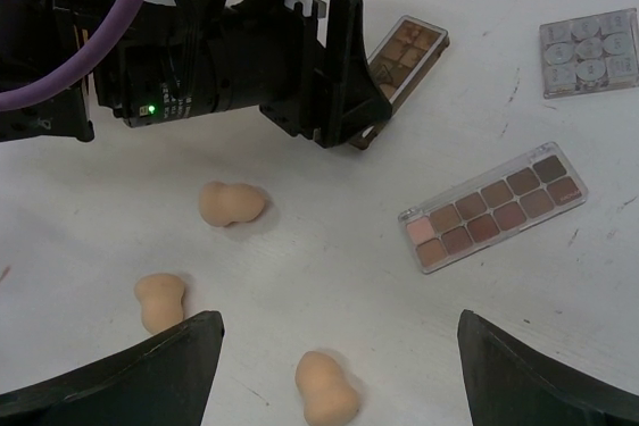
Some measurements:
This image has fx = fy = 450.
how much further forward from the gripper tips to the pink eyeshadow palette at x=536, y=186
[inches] That'd be 7.0 inches.
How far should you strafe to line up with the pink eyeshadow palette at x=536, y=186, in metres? 0.137 metres right or so.
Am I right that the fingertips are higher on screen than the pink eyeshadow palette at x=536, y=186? No.
